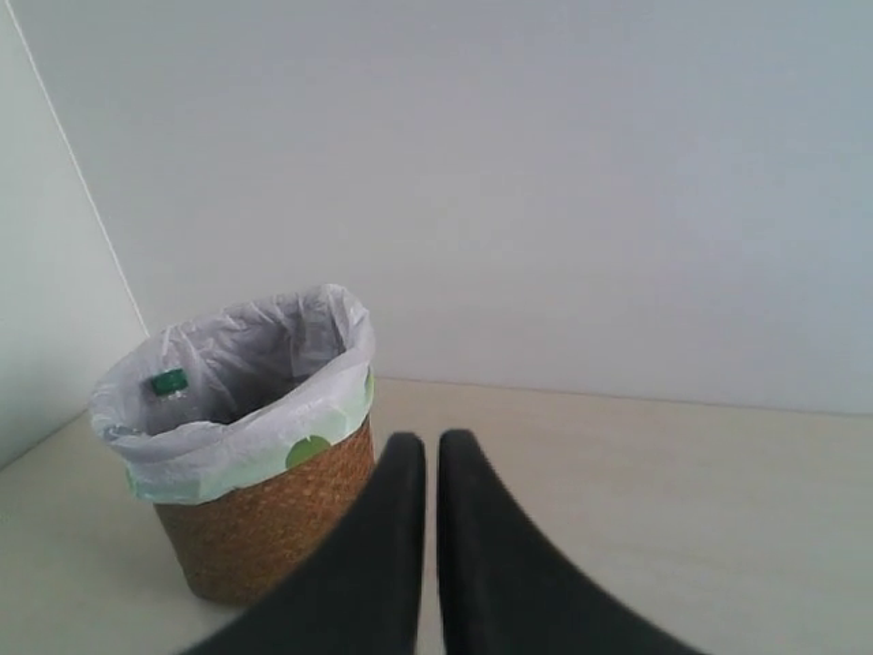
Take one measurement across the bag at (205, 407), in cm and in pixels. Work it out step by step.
Real size ≈ 23.8 cm
Edges: (106, 444), (374, 346)
Size in pixels = √((374 - 106)² + (444 - 346)²) = 285 px
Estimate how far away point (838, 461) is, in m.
0.688
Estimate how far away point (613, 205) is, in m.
0.722
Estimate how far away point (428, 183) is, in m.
0.799
